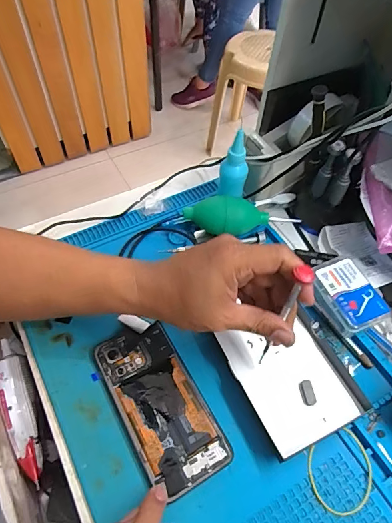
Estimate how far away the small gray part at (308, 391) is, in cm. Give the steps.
Opposite edges: (303, 380), (311, 406)
True size across the line of sight ≈ 2.6 cm
Size in the image = √((311 - 303)² + (406 - 380)²) = 27 px
Focal length ≈ 370 px
Depth = focal length × true size / size in the image = 370 × 2.6 / 27 = 35.6 cm
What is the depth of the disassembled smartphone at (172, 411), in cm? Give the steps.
Opposite edges: (115, 333), (202, 482)
True size across the line of sight ≈ 16.8 cm
Size in the image = √((202 - 115)² + (482 - 333)²) = 173 px
Depth = focal length × true size / size in the image = 370 × 16.8 / 173 = 35.9 cm
